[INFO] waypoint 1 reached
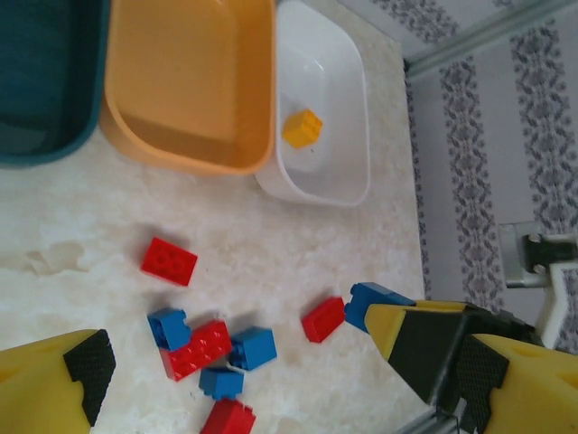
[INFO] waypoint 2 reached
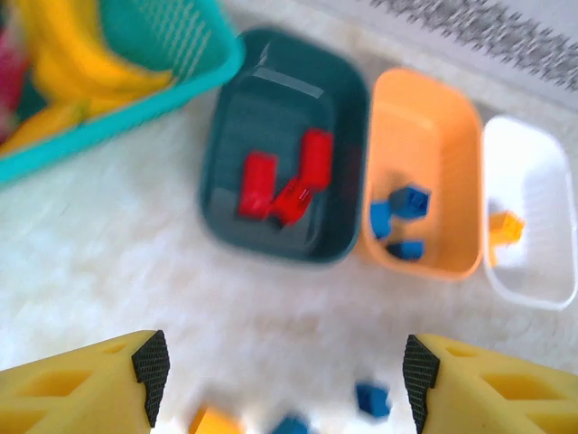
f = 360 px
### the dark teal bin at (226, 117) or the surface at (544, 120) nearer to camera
The dark teal bin at (226, 117)

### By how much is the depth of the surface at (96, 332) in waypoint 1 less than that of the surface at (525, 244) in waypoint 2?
0.430 m

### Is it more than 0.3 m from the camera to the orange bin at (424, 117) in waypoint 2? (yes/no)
Yes

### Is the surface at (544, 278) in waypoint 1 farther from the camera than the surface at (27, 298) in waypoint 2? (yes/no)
No

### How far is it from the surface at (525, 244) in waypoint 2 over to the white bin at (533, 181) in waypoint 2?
Around 0.098 m

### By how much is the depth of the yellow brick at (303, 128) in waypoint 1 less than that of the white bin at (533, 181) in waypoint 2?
0.091 m

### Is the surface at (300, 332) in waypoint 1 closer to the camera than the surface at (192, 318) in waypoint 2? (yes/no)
No

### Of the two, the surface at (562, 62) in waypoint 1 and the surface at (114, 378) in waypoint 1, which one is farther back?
The surface at (562, 62) in waypoint 1

